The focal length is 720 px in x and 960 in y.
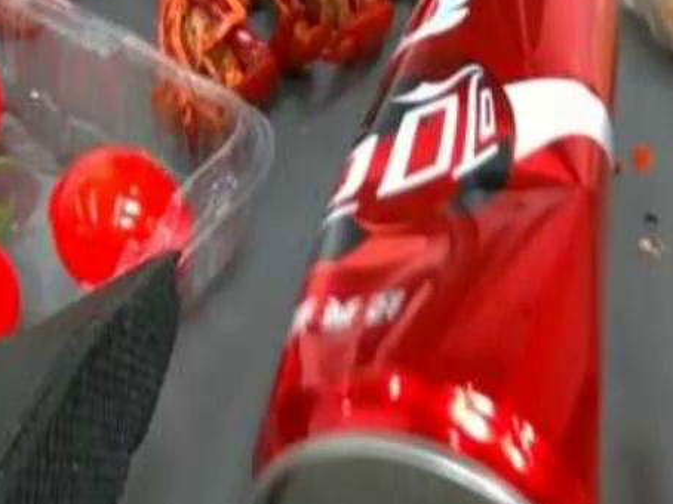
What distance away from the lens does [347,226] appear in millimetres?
130

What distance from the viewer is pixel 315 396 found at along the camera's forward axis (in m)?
0.104

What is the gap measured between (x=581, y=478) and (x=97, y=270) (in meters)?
0.120

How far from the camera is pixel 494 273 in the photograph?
0.112m

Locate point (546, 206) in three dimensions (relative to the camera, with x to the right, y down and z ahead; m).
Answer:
(0.036, -0.006, 0.121)

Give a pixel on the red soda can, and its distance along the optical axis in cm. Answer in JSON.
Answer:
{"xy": [451, 301], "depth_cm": 10.8}

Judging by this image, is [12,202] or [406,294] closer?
[406,294]

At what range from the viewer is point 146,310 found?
4.37 inches

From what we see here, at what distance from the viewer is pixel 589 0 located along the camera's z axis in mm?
166

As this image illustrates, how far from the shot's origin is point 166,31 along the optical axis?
246 millimetres

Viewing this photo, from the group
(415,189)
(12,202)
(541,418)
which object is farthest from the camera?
(12,202)

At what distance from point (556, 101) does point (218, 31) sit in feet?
0.428

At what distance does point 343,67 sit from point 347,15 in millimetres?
13

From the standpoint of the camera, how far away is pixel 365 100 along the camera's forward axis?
24.0cm

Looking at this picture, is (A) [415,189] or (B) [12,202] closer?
(A) [415,189]

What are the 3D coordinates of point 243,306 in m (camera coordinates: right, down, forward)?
(-0.023, 0.010, 0.188)

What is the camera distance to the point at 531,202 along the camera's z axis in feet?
0.399

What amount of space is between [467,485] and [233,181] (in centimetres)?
9.8
